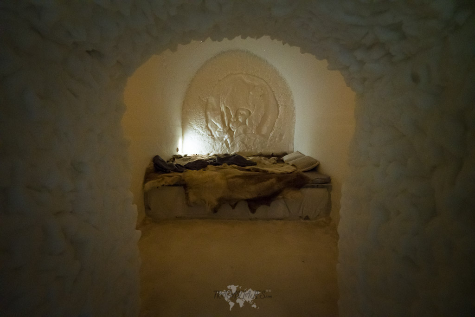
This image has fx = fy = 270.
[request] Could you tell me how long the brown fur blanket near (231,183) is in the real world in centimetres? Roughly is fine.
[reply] 157 cm.
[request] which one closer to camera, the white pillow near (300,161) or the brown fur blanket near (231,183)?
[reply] The brown fur blanket.
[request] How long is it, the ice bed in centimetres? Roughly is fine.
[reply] 181 cm.
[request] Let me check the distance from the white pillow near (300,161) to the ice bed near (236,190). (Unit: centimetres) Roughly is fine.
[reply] 97 cm.
